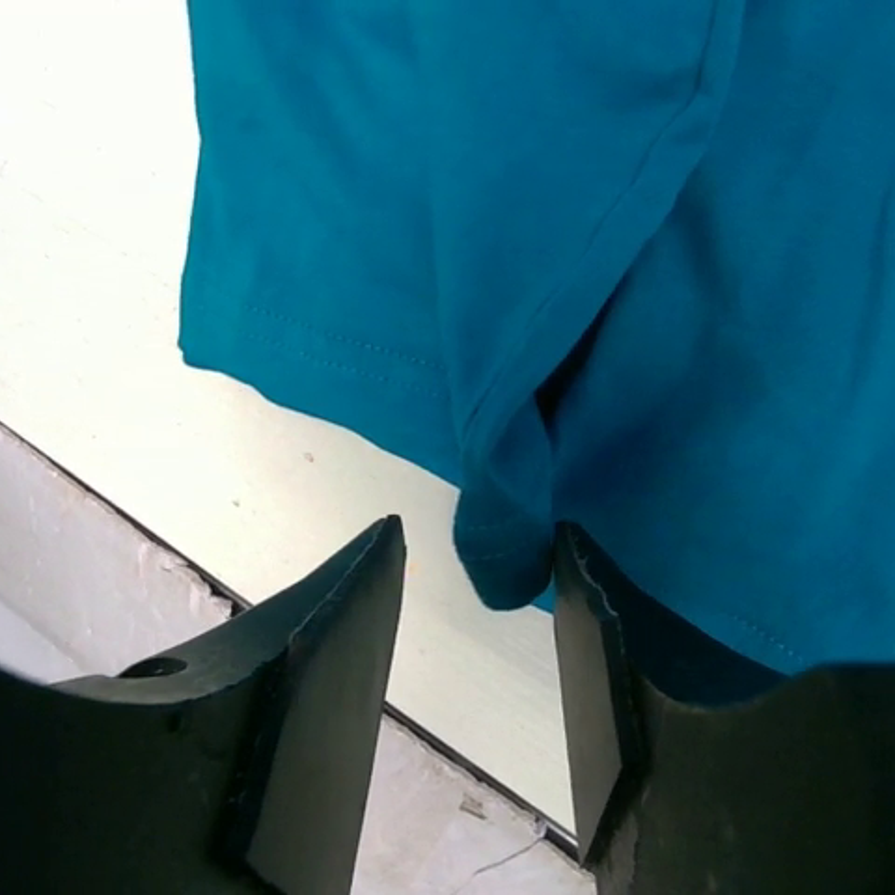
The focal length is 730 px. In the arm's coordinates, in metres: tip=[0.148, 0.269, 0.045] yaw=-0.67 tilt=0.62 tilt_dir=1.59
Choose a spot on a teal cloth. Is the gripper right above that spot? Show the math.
Teal cloth: at (724, 284)
Spot straight below the gripper: (476, 539)
Gap right in the image ≈ 0.039 m
Gap up in the image ≈ 0.050 m
Image right, in the arm's axes = (cos(yaw), sin(yaw)) = (cos(-0.67), sin(-0.67)) = (0.784, -0.621)
Image up, in the arm's axes = (-sin(yaw), cos(yaw)) = (0.621, 0.784)
Move = gap right × image right + gap up × image up = 0.039 × (0.784, -0.621) + 0.050 × (0.621, 0.784) = (0.062, 0.015) m
Target = tip + move = (0.148, 0.269) + (0.062, 0.015) = (0.210, 0.284) m
Distance to move = √(0.062² + 0.015²) = 0.064 m
Lined up (within 0.02 m)? 0.064 ≥ 0.02, so no
